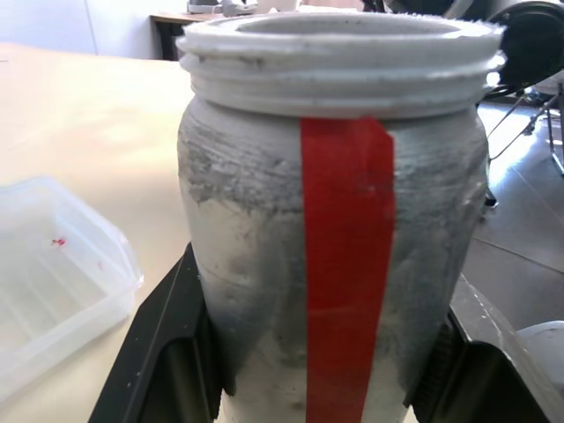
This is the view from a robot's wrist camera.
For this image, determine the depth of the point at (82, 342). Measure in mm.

It's roughly 167 mm from the lens.

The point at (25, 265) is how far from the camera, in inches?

8.3 in from the camera.

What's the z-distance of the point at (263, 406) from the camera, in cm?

It's roughly 6.6 cm from the lens.

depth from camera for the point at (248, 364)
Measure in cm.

Its depth is about 6.1 cm.

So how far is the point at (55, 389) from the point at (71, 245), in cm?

Somewhere around 10.1 cm.

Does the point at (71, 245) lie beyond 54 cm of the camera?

No.

